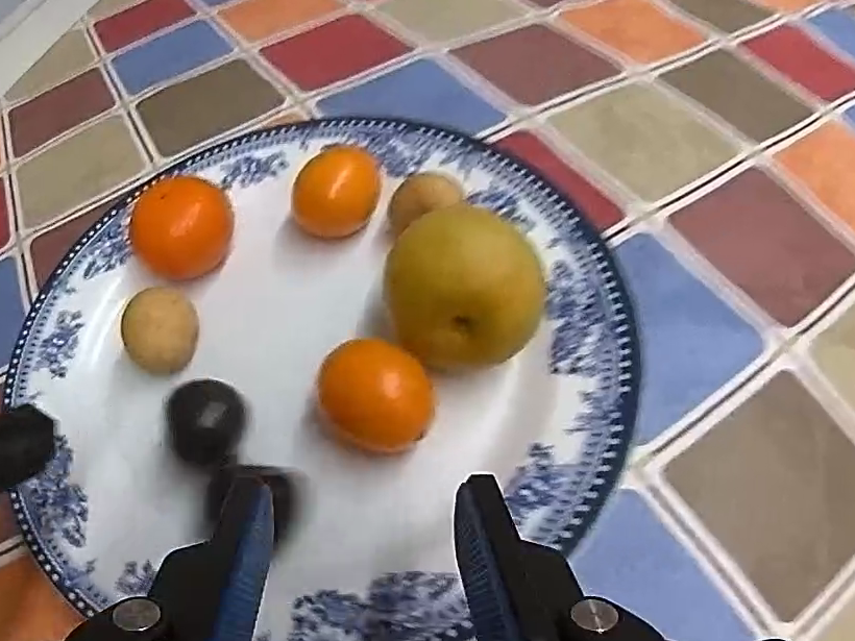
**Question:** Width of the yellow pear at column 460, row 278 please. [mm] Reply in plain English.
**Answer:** The real-world width of the yellow pear at column 460, row 278 is close to 46mm.

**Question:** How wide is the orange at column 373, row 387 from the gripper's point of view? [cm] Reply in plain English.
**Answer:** From the image, the width of the orange at column 373, row 387 is estimated at 3.4cm.

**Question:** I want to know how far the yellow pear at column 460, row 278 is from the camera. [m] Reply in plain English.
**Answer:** The yellow pear at column 460, row 278 lies at roughly 0.173m from the camera.

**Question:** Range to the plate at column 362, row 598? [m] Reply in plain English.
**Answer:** The camera sees the plate at column 362, row 598 at a depth of 0.157m.

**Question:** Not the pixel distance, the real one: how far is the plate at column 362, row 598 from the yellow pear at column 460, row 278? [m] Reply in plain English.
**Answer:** The direct distance between the plate at column 362, row 598 and the yellow pear at column 460, row 278 works out to 0.089m.

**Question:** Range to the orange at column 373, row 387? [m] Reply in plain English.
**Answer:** The estimated depth of the orange at column 373, row 387 from the camera is 0.171m.

